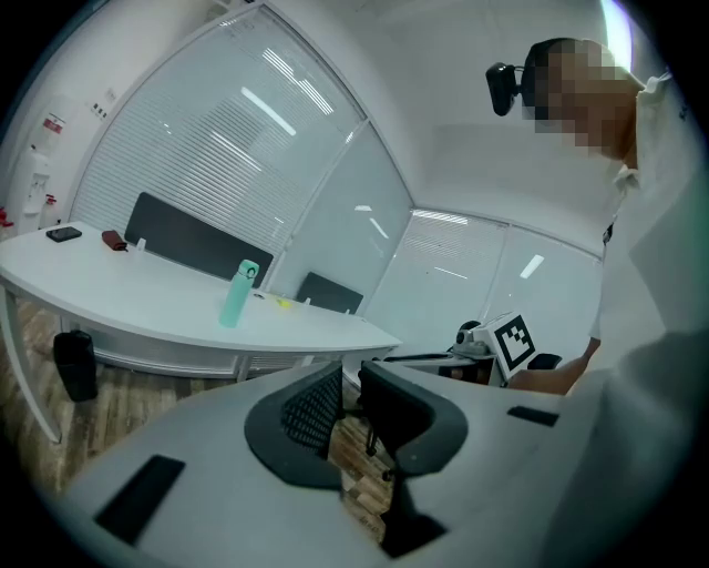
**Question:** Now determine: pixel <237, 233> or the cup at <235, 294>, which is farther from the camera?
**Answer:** Pixel <237, 233>

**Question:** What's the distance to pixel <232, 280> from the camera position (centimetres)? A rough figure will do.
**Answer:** 83 cm

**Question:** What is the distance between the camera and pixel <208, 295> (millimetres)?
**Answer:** 562 mm

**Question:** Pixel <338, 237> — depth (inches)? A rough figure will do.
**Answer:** 53 in

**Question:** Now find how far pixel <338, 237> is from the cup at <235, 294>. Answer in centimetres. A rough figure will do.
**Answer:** 100 cm

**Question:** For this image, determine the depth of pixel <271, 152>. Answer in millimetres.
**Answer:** 765 mm

